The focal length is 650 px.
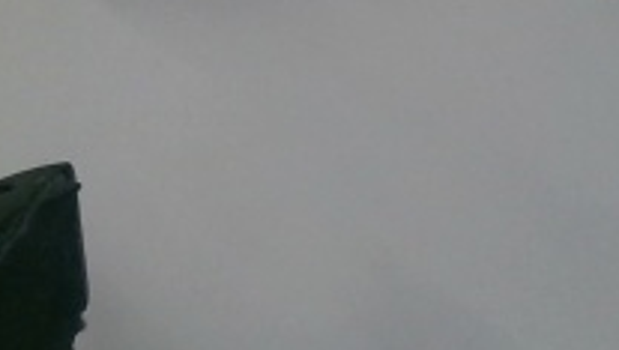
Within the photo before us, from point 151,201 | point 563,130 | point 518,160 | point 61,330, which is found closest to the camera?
point 61,330

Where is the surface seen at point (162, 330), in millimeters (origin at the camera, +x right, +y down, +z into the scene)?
(-32, 34, 144)

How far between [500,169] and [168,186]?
0.366ft

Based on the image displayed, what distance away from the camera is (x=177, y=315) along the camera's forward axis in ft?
0.482

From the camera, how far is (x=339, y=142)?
20.2cm

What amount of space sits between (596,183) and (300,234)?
0.118 metres

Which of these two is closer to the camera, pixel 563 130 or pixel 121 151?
pixel 121 151

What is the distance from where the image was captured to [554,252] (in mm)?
198

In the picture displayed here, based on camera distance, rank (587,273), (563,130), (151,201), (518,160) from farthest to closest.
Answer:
1. (563,130)
2. (518,160)
3. (587,273)
4. (151,201)

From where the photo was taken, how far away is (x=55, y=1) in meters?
0.203

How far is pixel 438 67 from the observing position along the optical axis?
246 mm

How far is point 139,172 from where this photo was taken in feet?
0.557

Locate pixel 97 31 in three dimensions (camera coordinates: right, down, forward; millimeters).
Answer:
(-66, -45, 201)

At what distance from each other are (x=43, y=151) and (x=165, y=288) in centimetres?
5.0

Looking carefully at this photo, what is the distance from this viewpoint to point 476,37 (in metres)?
0.270

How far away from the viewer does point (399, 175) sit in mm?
199

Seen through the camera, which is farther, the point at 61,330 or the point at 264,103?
the point at 264,103

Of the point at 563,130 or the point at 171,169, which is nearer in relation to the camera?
the point at 171,169

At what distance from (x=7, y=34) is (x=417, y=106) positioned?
0.132 metres

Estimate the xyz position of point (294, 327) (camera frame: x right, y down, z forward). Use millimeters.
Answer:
(-3, 36, 154)

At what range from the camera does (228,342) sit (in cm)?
14.7

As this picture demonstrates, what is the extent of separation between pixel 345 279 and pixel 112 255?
0.189 ft
